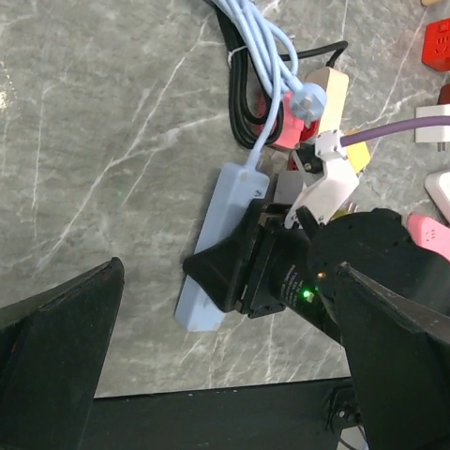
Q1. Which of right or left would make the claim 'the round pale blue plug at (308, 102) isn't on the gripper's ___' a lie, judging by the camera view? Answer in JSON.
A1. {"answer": "right"}

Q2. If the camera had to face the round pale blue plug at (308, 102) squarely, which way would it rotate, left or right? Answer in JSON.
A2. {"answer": "right"}

